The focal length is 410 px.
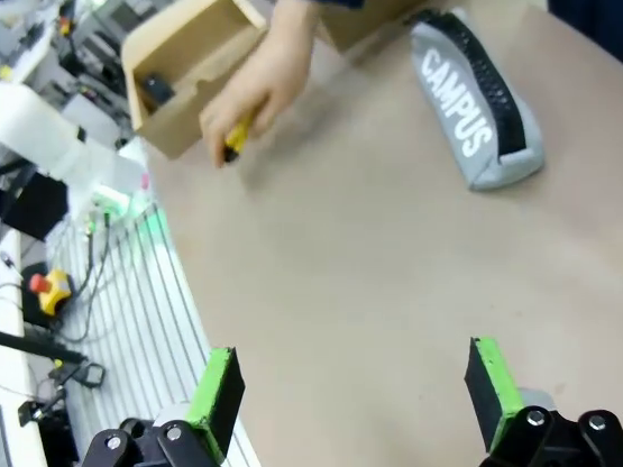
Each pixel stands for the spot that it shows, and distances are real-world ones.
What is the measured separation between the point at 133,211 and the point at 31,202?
1.52 metres

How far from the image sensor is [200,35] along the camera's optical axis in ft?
2.10

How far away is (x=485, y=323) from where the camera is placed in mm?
333

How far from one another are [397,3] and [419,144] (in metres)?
0.24

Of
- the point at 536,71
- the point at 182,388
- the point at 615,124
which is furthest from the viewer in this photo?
the point at 182,388

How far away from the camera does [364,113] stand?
0.48 metres

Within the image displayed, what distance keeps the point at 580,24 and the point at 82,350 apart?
1.04 meters

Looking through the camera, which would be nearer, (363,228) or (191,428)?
(191,428)

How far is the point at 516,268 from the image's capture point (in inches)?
13.31

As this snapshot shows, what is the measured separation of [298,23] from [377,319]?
12.46 inches

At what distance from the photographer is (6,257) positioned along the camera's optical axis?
32.91 inches

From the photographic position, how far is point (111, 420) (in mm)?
647

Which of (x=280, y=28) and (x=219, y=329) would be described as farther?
(x=219, y=329)

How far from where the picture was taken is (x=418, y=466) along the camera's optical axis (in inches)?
12.13

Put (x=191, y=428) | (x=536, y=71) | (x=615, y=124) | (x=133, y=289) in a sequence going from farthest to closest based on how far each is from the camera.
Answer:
(x=133, y=289) > (x=536, y=71) > (x=615, y=124) > (x=191, y=428)

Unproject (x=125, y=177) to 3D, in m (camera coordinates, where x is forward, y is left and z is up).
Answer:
(0.814, 0.400, 0.121)

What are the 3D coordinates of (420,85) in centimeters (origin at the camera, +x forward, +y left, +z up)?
(46.0, -13.0, 17.9)

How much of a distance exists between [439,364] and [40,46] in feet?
8.07

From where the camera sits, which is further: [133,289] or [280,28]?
[133,289]

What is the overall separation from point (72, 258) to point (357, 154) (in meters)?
0.77

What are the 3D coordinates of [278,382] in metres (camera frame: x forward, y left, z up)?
(0.395, 0.034, -0.150)

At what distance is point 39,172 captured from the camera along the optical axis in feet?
5.88

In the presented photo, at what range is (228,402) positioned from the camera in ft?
0.41
